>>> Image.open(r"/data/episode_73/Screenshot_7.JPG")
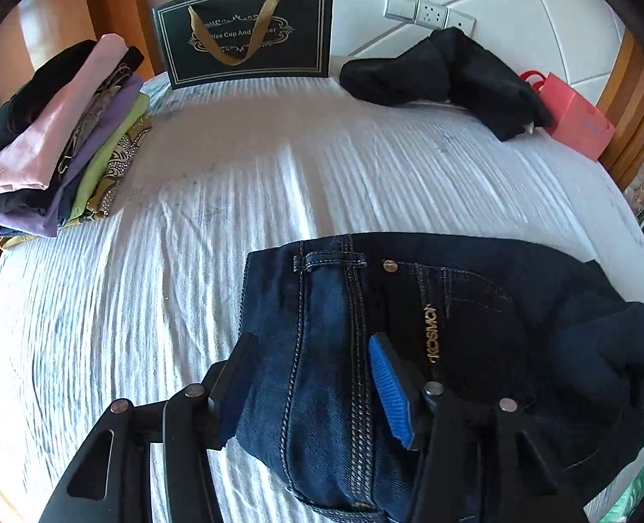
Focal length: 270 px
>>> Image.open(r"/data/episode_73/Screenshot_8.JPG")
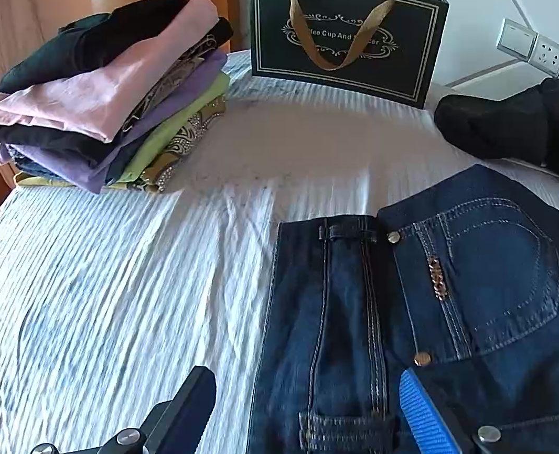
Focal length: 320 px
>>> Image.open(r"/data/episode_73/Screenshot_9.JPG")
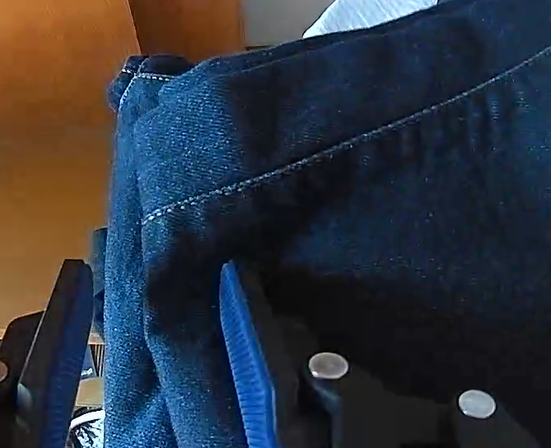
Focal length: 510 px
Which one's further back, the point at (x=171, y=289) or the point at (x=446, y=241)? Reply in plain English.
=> That would be the point at (x=446, y=241).
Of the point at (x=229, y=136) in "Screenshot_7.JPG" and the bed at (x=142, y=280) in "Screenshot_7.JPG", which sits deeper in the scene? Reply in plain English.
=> The point at (x=229, y=136) in "Screenshot_7.JPG" is the more distant one.
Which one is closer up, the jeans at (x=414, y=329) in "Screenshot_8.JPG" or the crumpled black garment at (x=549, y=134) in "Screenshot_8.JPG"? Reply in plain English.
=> The jeans is nearer.
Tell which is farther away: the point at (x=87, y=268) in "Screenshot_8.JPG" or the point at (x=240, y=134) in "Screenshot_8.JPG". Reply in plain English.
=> The point at (x=240, y=134) in "Screenshot_8.JPG" is more distant.
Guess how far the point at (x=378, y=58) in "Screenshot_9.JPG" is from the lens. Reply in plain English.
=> It's about 14.5 centimetres away.
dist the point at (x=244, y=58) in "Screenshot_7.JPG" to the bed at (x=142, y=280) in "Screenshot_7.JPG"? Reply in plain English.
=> Just about 35.1 centimetres.
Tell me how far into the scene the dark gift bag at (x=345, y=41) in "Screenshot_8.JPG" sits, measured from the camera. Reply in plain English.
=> 37.2 centimetres.
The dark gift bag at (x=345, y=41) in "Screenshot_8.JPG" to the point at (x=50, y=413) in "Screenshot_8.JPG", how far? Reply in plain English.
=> That's roughly 50.8 centimetres.
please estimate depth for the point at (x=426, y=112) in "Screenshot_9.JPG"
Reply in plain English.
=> Estimated at 14.6 centimetres.
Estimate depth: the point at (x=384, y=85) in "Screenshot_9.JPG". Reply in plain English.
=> The depth is 14.3 centimetres.
